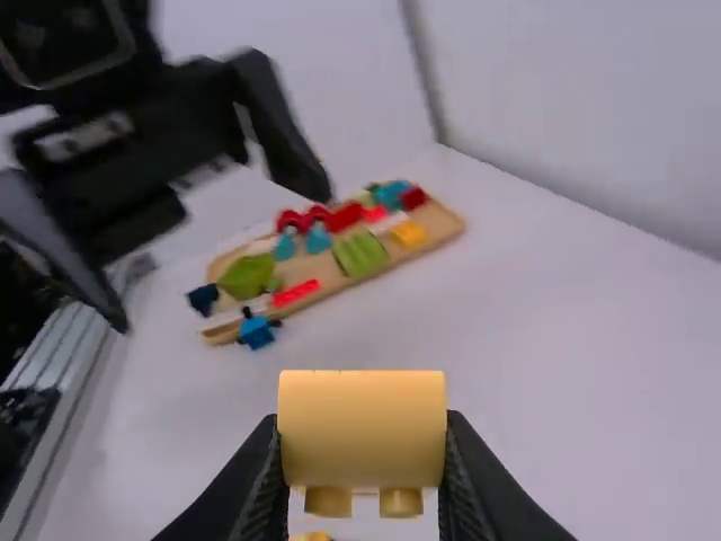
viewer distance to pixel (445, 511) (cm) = 8.6
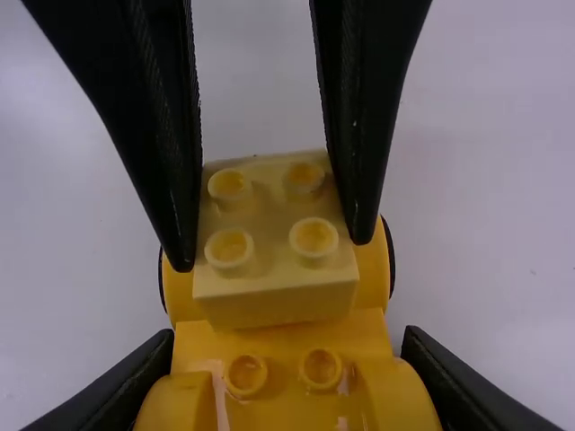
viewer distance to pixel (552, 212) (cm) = 12.5
